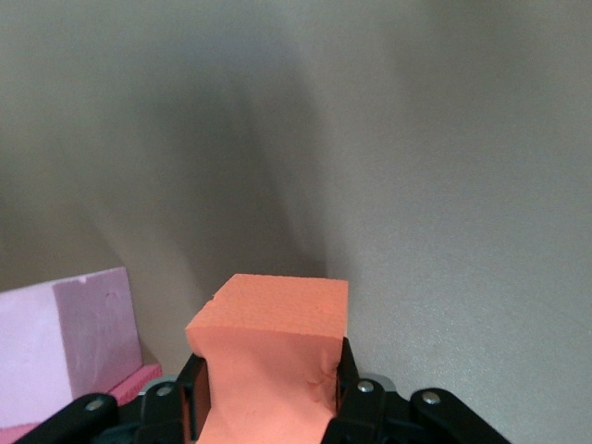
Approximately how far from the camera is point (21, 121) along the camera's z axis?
0.761 ft

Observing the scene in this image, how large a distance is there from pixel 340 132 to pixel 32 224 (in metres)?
0.21

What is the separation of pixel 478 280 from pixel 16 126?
0.999 ft

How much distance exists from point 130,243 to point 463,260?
0.659ft

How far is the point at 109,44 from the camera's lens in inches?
8.86

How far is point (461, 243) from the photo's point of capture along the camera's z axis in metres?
0.20

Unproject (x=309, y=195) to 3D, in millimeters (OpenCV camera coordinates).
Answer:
(7, -16, 212)

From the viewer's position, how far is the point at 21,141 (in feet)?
0.76

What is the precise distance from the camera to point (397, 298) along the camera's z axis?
0.21 meters

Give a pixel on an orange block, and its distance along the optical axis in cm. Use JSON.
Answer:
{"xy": [269, 357], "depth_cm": 12.8}

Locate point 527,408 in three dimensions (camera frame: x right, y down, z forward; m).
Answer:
(0.129, 0.104, 0.199)

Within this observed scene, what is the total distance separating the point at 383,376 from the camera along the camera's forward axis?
7.84 inches

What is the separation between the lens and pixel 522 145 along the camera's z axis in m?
0.20

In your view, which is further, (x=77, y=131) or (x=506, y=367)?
(x=77, y=131)

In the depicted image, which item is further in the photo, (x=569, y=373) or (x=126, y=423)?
(x=569, y=373)

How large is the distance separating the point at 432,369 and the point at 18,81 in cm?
31.5

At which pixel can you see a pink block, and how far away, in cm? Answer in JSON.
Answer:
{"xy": [65, 347], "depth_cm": 16.5}

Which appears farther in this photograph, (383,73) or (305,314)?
(383,73)

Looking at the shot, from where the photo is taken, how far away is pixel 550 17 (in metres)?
0.20
